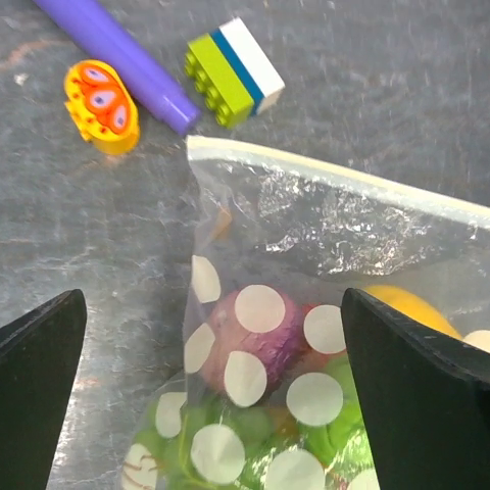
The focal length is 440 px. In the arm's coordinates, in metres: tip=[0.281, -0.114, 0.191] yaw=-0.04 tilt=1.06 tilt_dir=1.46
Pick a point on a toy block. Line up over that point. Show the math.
Toy block: pixel (219, 86)
Where the gripper would land: (183, 314)
Gap right in the picture ≈ 0.023 m
Gap up in the picture ≈ 0.166 m
Picture right, in the arm's axes = (cos(yaw), sin(yaw)) = (cos(-0.04), sin(-0.04)) = (0.999, -0.040)
Picture up, in the arm's axes = (-sin(yaw), cos(yaw)) = (0.040, 0.999)
Move = gap right × picture right + gap up × picture up = 0.023 × (0.999, -0.040) + 0.166 × (0.040, 0.999) = (0.030, 0.165) m
Target = tip + move = (0.281, -0.114) + (0.030, 0.165) = (0.311, 0.051) m
Distance to move = √(0.030² + 0.165²) = 0.168 m
Lined up before the move (within 0.02 m)? 0.168 ≥ 0.02, so no
